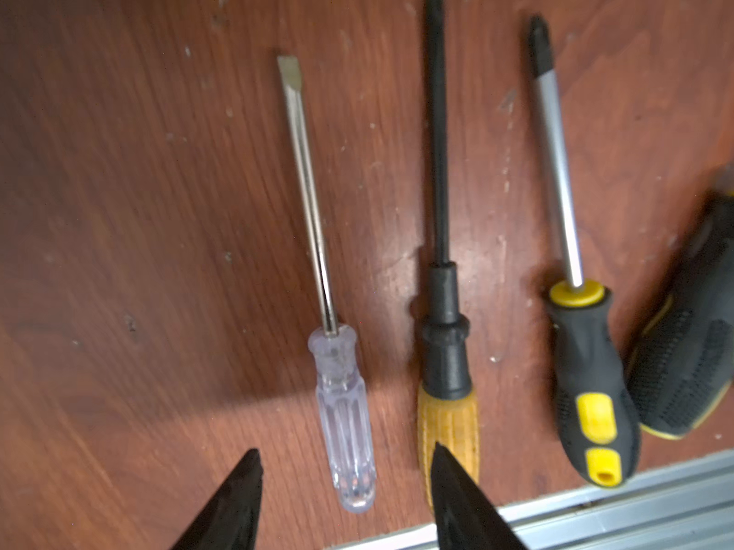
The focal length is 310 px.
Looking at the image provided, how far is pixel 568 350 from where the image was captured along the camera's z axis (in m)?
0.111

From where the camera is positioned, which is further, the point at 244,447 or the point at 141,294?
the point at 244,447

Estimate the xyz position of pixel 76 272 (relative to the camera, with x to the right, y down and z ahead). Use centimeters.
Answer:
(-8.7, -0.1, 8.7)

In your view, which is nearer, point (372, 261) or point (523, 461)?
point (372, 261)

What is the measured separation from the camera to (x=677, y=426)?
0.118 meters

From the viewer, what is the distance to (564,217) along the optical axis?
9.9cm

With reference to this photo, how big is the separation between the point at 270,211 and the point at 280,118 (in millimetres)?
24

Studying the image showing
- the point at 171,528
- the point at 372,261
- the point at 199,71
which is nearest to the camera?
the point at 199,71

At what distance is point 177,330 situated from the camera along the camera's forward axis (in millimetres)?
98

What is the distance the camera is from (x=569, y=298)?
0.347 feet

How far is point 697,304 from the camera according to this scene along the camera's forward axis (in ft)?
0.355

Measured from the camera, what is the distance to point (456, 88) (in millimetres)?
87

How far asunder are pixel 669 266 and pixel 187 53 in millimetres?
169

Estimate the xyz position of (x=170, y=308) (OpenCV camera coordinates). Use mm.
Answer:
(-63, 10, 96)

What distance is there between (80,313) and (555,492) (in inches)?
8.60

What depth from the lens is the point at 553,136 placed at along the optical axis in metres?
0.091

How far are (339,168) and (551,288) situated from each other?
85 mm

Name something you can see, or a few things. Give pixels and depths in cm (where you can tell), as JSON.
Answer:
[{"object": "black-and-yellow screwdriver", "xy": [588, 381], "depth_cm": 11.1}, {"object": "clear-handled screwdriver", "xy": [345, 418]}, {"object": "orange-handled screwdriver", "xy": [446, 418], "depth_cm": 10.7}]
